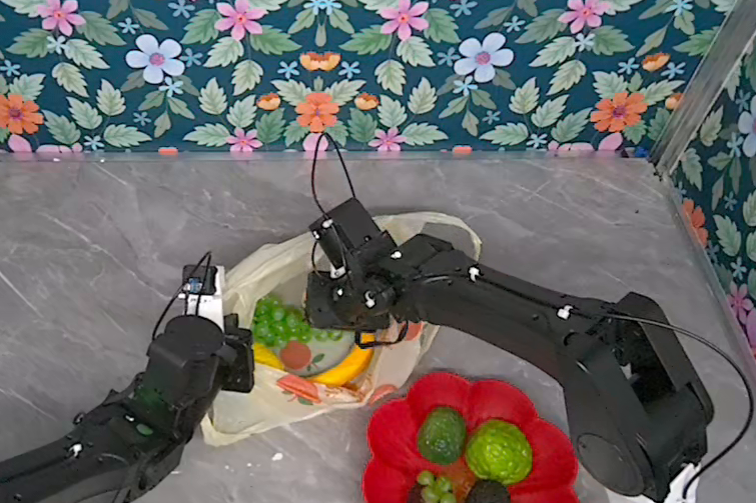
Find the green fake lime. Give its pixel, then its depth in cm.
(498, 449), 84.7 cm
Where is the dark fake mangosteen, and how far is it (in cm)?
(432, 501), 82.0 cm
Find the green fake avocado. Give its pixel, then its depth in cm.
(441, 432), 87.5 cm
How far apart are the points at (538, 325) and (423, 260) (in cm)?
14.7
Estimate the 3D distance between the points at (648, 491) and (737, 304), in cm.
70.8
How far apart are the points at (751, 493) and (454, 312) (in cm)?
53.3
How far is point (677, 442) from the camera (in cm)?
53.9
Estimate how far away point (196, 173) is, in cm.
121.1
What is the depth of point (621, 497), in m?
0.558
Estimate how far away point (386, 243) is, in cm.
77.6
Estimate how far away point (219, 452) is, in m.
0.921
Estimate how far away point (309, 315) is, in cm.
86.9
